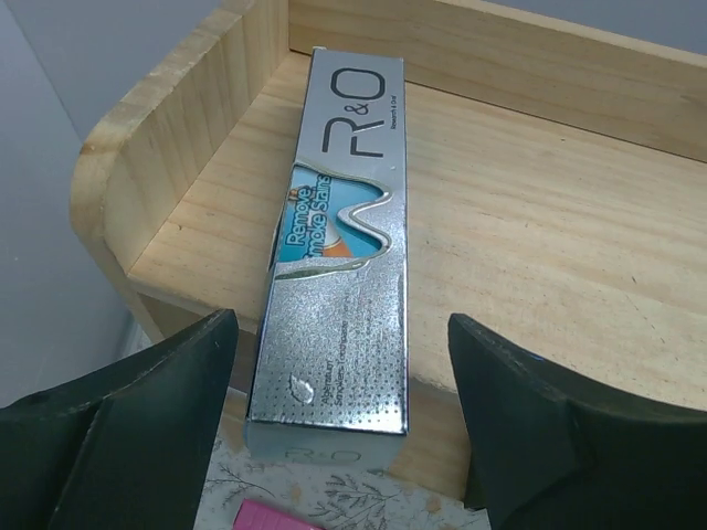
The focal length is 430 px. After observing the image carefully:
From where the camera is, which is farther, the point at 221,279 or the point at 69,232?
the point at 69,232

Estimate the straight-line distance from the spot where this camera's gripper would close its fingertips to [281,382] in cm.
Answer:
3.2

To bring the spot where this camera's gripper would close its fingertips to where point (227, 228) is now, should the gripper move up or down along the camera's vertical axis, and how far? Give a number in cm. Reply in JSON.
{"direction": "up", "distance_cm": 3.7}

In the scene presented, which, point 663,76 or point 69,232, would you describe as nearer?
point 663,76

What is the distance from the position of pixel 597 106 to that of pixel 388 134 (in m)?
0.148

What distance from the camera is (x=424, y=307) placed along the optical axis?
190 millimetres

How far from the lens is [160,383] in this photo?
90mm

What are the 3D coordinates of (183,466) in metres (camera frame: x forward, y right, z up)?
(0.104, -0.039, -0.048)

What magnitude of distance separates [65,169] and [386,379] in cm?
49.9

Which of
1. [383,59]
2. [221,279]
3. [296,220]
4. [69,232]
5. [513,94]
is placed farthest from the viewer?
[69,232]

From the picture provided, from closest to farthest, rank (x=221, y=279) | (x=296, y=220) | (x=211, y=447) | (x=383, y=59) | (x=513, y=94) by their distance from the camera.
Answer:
1. (x=211, y=447)
2. (x=296, y=220)
3. (x=221, y=279)
4. (x=383, y=59)
5. (x=513, y=94)

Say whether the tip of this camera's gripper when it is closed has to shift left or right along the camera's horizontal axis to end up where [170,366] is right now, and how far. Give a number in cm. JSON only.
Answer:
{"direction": "left", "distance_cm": 3.7}

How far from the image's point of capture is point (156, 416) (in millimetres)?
88

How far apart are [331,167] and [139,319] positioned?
0.134 metres

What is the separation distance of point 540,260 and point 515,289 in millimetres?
24

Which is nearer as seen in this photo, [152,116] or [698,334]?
[152,116]

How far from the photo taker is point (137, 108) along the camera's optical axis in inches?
6.61

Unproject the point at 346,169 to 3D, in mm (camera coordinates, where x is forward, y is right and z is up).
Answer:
(176, 1, 40)

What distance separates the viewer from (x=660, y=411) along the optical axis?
6.5 centimetres

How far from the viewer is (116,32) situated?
397 mm

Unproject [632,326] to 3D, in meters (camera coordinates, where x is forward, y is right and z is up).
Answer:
(0.194, 0.130, -0.026)

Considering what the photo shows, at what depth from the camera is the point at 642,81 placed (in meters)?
0.234

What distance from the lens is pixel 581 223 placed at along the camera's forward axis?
0.224 meters

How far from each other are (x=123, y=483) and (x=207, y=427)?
0.045 meters

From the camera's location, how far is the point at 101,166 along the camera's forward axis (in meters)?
0.157

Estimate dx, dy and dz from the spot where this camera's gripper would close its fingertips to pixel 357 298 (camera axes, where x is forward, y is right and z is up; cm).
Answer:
(-0.6, 0.6, 0.8)

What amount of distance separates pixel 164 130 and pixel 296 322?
10.4 centimetres
